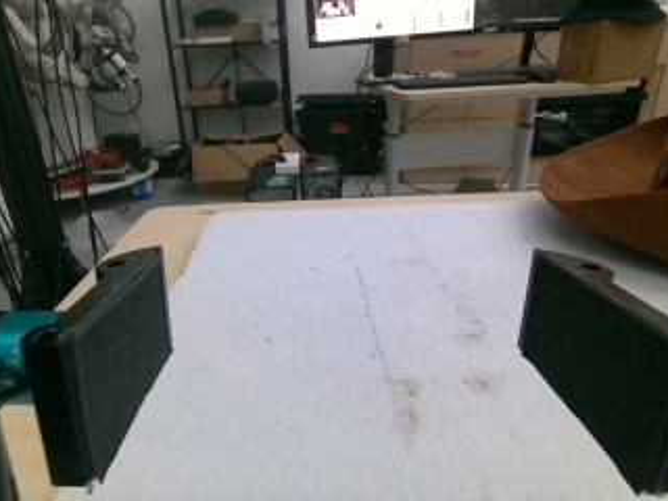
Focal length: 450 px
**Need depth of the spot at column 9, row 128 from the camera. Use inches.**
Around 39.4 inches

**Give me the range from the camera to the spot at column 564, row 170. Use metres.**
Around 0.460 metres

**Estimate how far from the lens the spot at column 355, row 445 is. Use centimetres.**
Around 19.4 centimetres

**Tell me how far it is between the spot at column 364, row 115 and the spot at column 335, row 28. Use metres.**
Around 1.120 metres

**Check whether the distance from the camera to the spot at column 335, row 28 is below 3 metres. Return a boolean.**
True

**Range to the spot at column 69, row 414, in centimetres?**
Around 6.4 centimetres

